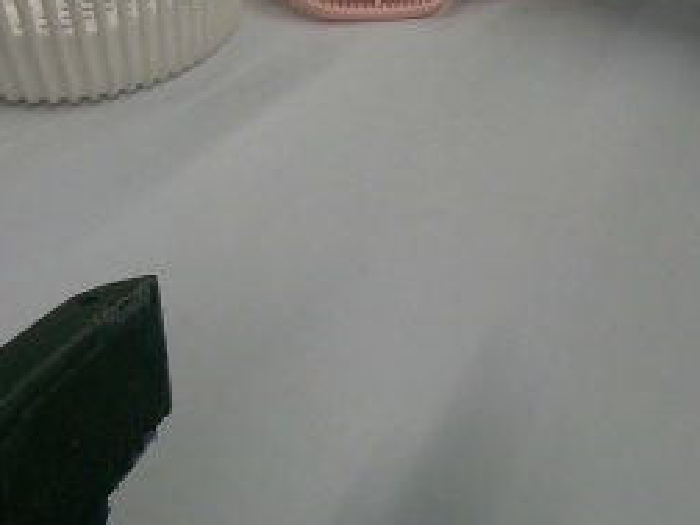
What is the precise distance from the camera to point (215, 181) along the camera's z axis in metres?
0.231

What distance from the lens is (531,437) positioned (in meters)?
0.174

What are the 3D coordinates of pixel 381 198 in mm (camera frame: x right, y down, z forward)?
(13, -25, 235)

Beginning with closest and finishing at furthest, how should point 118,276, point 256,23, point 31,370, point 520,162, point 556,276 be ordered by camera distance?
point 31,370
point 118,276
point 556,276
point 520,162
point 256,23

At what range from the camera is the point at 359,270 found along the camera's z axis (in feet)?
0.689

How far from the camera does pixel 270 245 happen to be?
0.700 ft

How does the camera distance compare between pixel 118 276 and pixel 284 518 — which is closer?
pixel 284 518

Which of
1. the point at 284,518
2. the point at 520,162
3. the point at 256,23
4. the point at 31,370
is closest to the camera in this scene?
the point at 31,370

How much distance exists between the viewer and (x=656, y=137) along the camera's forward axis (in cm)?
28.8

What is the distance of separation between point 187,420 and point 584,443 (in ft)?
0.376

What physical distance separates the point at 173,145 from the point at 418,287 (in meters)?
0.112

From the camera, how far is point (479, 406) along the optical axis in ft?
0.588

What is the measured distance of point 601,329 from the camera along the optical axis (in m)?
0.204

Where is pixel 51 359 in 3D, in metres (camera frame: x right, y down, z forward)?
(-0.033, 0.011, 0.069)

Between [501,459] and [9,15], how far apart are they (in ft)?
0.710

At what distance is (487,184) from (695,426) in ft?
0.392

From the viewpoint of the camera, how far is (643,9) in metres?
0.388

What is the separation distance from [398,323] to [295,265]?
0.041 m

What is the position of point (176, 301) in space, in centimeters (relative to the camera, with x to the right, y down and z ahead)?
(-5.3, 1.2, 19.3)

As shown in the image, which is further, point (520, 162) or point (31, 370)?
point (520, 162)

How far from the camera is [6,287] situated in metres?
0.190

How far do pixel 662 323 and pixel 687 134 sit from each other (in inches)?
5.33

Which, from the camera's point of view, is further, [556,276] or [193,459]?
[556,276]
